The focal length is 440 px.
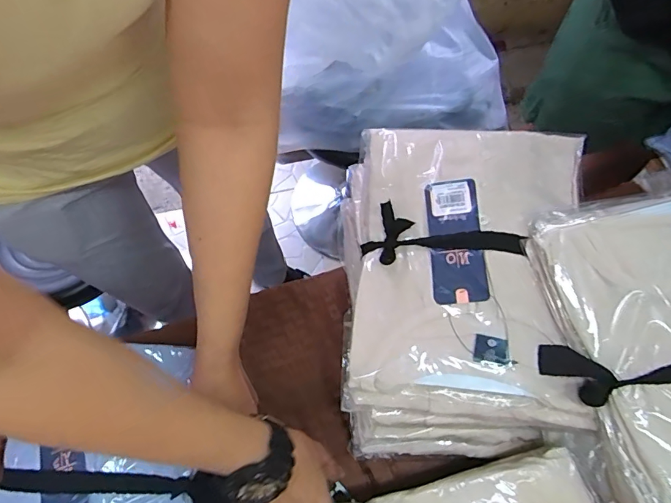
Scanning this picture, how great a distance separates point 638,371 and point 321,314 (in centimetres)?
31.8

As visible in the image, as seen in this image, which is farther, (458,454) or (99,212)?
(99,212)

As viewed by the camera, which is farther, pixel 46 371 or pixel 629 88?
pixel 629 88

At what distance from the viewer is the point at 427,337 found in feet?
1.26

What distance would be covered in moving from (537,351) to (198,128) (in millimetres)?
324

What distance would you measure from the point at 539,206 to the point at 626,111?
0.59 metres

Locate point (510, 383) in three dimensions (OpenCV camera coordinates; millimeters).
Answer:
(141, 106, 367)

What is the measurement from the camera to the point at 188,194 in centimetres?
36.1

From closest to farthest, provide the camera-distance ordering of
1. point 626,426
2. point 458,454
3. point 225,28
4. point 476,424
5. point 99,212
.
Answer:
point 225,28, point 626,426, point 476,424, point 458,454, point 99,212

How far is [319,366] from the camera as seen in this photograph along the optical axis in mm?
525

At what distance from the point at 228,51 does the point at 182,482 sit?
0.40 metres

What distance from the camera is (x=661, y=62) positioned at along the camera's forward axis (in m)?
0.70

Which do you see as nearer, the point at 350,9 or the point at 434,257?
the point at 434,257

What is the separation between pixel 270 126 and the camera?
1.094 ft

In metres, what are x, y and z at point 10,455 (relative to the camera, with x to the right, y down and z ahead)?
(-0.338, 0.213, 0.437)

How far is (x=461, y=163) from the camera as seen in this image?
0.43 m

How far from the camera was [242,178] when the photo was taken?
343 millimetres

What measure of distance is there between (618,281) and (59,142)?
0.49 metres

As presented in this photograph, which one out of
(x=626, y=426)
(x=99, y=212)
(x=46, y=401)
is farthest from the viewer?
(x=99, y=212)

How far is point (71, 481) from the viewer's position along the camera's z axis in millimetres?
405

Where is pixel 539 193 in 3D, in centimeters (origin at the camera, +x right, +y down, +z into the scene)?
(19.2, -5.5, 43.2)

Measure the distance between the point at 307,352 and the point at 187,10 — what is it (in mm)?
387

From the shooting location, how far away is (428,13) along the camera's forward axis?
2.511 ft
